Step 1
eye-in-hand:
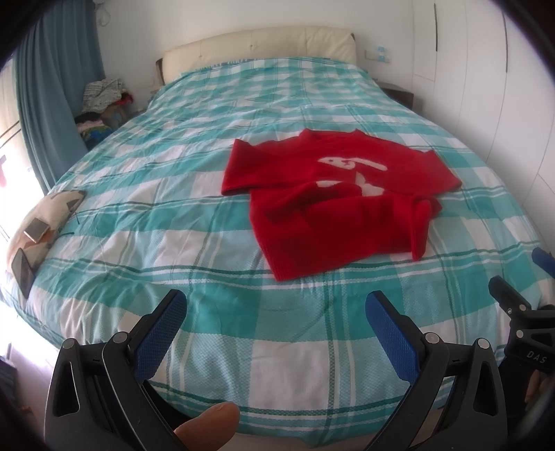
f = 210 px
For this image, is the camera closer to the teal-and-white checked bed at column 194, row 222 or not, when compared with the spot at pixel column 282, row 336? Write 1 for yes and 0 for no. 0
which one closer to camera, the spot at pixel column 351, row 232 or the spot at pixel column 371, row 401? the spot at pixel column 371, row 401
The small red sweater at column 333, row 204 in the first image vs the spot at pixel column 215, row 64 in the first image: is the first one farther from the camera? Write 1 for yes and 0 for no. 0
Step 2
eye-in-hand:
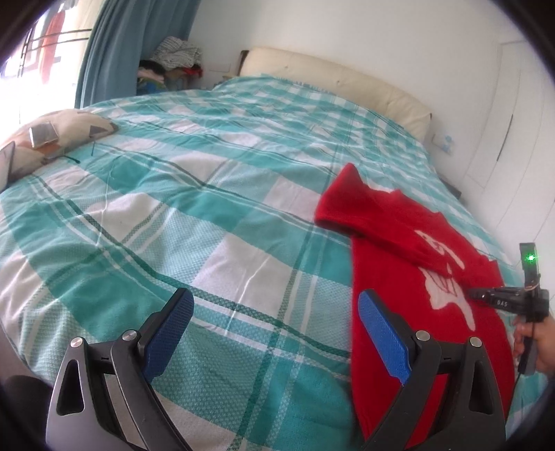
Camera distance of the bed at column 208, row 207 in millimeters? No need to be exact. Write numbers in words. two hundred forty-seven millimetres
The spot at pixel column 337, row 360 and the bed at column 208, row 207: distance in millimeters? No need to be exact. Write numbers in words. two hundred ten millimetres
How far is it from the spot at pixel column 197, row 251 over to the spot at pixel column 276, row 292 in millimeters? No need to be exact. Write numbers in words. eighty-four millimetres
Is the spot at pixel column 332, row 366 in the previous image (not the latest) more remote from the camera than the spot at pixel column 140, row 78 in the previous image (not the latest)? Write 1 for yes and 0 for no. 0
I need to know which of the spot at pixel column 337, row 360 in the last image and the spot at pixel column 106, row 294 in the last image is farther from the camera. the spot at pixel column 337, row 360 in the last image
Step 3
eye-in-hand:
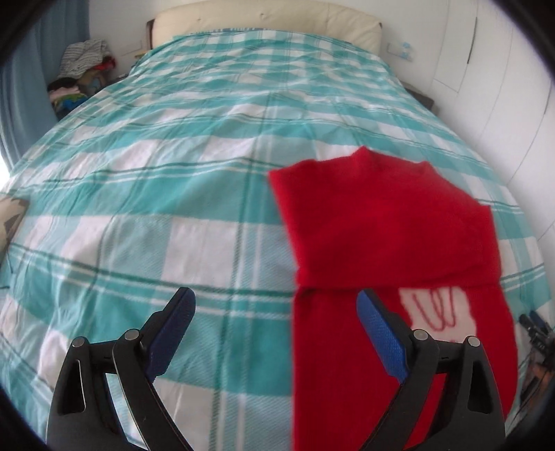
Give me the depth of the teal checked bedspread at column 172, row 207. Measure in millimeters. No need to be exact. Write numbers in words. two hundred thirty-two millimetres
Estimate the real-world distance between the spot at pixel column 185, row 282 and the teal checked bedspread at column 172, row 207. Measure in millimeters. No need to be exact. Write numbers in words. ninety-two millimetres
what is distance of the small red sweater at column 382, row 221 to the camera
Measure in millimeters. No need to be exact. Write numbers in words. two hundred thirty-eight millimetres
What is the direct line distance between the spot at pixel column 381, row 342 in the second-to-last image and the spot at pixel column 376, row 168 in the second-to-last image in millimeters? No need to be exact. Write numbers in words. six hundred fifty-six millimetres
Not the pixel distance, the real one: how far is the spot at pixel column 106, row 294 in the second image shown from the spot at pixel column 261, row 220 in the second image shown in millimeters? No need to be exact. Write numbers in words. one hundred ninety-one millimetres
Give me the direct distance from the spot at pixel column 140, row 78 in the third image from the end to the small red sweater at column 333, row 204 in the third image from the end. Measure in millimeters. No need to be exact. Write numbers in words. two thousand three hundred seventy-eight millimetres
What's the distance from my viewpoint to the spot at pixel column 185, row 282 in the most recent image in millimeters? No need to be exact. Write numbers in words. one hundred ninety-five millimetres
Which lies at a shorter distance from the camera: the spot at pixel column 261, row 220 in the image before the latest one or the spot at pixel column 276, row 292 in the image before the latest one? the spot at pixel column 276, row 292 in the image before the latest one
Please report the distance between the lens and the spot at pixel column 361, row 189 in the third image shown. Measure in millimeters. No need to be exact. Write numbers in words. two hundred seventy millimetres
